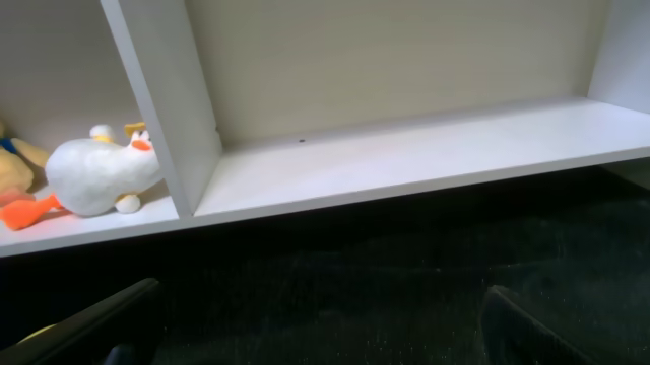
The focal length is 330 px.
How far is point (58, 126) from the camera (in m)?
0.43
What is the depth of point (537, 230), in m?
0.36
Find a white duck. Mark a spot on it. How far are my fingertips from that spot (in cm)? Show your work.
Where the fingertips would meet: at (324, 287), depth: about 9.9 cm
White duck: at (96, 175), depth: about 31.2 cm
Ahead = object depth - fingertip depth = 31.2 - 9.9 = 21.3 cm
Right of the fingertips: about -21.4 cm
Down from the fingertips: about -4.0 cm
Total distance = sqrt(ahead^2 + right^2 + down^2) = sqrt(21.3^2 + (-21.4)^2 + (-4.0)^2) = 30.5 cm
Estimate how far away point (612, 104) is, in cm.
46.8
